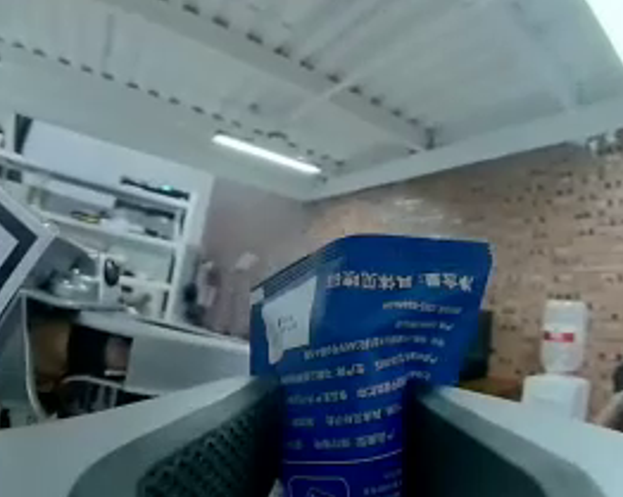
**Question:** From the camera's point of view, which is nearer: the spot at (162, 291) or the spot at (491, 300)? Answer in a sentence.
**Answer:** The spot at (491, 300) is nearer.

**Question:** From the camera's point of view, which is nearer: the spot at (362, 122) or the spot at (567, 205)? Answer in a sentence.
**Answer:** The spot at (567, 205) is nearer.

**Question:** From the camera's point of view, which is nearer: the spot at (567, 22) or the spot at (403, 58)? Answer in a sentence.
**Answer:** The spot at (567, 22) is nearer.

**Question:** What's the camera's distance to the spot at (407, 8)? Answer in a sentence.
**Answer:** The camera is 2.95 m from the spot at (407, 8).

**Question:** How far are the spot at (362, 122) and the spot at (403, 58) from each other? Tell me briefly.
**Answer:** Somewhere around 1.30 m.

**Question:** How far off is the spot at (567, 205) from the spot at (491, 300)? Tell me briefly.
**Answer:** Best guess: 1.47 m.

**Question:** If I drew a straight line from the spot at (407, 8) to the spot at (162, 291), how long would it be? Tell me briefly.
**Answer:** Straight line: 5.57 m.

